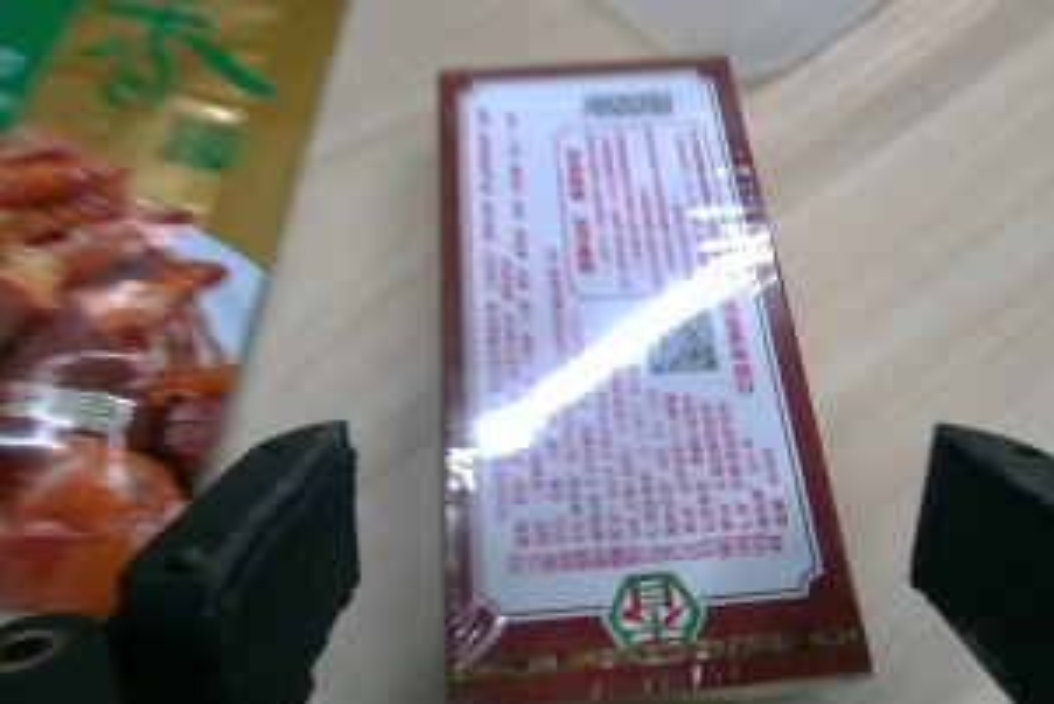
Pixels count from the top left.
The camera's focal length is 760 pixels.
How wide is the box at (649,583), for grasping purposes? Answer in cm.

5.7cm.

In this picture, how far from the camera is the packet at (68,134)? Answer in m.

0.163m.

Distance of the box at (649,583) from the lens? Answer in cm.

10.8cm.

